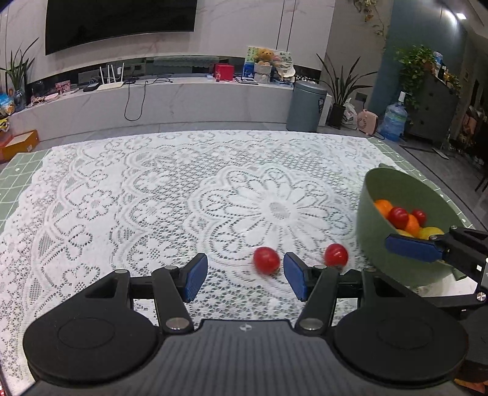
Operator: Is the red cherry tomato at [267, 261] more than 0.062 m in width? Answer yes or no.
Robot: No.
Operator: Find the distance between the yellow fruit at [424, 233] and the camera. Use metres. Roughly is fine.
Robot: 0.25 m.
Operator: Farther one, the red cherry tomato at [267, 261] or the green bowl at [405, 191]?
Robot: The green bowl.
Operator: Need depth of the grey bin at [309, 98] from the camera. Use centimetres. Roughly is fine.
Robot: 146 cm.
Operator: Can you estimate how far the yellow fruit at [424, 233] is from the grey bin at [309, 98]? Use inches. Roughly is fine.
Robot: 58 in.
